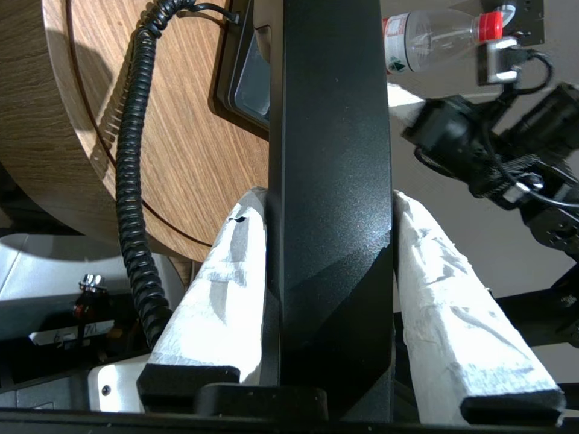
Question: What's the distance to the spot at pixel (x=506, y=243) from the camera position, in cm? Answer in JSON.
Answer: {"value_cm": 88.0}

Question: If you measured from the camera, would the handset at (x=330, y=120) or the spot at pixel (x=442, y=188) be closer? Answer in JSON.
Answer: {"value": "handset at (x=330, y=120)"}

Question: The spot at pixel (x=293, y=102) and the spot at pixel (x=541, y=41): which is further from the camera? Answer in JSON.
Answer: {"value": "spot at pixel (x=541, y=41)"}

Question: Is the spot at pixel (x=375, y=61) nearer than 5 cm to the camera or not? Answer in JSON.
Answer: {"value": false}

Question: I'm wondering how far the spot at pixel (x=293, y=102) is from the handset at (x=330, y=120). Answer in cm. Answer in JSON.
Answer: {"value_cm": 1.1}

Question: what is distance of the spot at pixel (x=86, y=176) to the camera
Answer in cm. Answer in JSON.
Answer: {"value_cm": 28.5}

